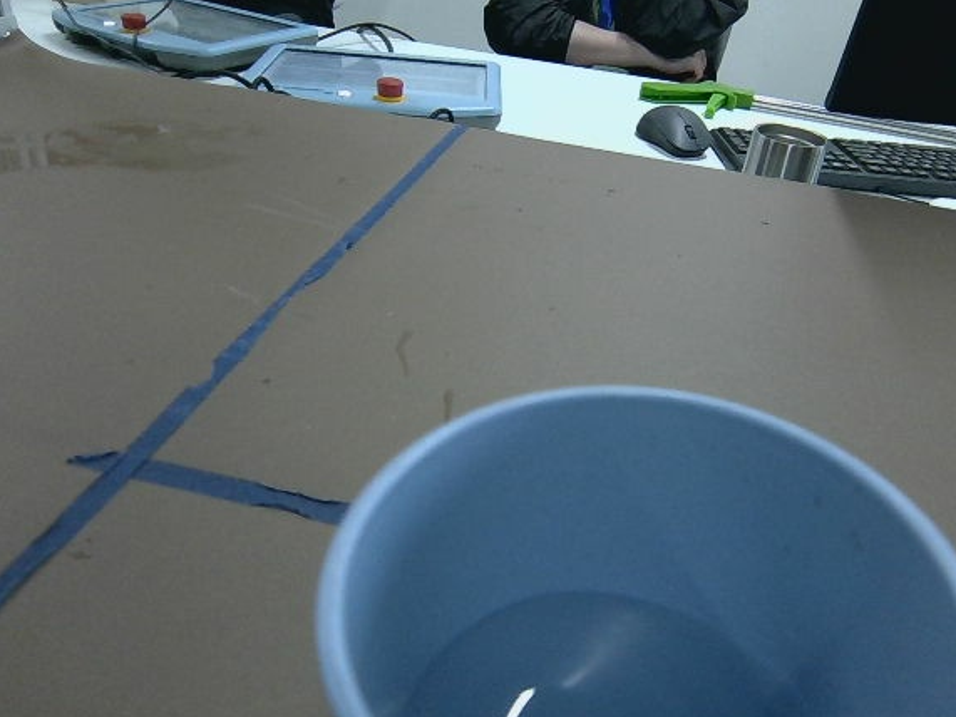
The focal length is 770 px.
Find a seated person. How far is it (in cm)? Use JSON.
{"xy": [616, 0], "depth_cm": 141.4}
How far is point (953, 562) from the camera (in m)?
0.158
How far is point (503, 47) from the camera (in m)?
1.414
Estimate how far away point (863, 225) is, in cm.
50.7
